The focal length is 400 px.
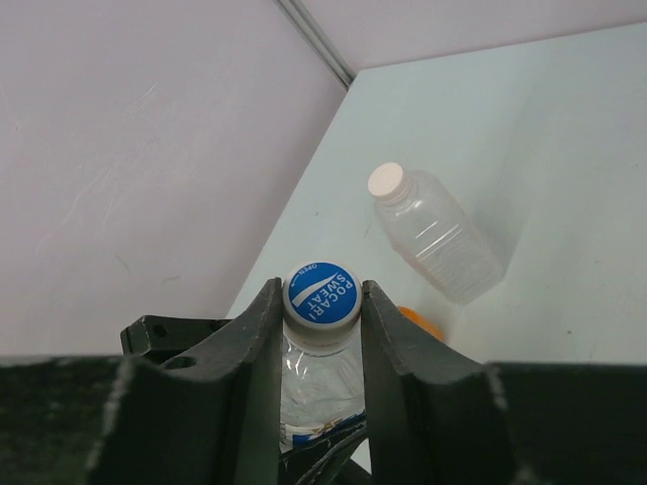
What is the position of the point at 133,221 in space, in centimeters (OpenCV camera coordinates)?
(-34.8, -4.2, 70.4)

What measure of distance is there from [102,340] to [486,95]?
790 mm

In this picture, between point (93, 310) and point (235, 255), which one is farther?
point (235, 255)

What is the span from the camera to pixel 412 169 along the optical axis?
67.5cm

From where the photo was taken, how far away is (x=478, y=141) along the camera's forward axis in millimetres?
616

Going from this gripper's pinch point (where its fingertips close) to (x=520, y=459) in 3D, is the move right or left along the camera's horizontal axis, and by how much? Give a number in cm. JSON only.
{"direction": "right", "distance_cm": 1.6}

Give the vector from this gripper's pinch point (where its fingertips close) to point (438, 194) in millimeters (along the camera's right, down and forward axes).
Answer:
(110, -67, 241)

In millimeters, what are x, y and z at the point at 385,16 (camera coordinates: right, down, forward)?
(109, -433, 743)

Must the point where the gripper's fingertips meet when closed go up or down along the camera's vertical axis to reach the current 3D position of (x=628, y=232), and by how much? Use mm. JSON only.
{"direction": "up", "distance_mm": 30}

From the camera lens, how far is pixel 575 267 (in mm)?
450

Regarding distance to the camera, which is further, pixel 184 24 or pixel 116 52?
pixel 184 24

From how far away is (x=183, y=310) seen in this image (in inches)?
31.50

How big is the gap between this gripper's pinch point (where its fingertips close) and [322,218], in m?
0.613

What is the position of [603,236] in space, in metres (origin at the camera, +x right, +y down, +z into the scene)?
(0.314, -0.009, 0.447)

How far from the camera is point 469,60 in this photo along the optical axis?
0.709 metres

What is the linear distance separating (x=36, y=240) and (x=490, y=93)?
76.4 centimetres

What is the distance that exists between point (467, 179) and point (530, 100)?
15.2cm

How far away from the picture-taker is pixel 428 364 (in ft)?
0.246

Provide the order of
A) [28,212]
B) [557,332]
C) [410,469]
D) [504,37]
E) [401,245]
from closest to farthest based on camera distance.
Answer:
[410,469] < [401,245] < [557,332] < [28,212] < [504,37]

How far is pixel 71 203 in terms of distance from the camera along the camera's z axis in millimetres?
633

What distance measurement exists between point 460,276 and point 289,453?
12.96 inches

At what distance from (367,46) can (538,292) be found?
2.069ft

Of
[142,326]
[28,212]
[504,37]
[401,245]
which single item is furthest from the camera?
[504,37]

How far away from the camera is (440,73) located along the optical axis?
0.742 metres

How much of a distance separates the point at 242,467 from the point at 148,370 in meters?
0.041

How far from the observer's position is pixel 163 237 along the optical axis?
0.744 m
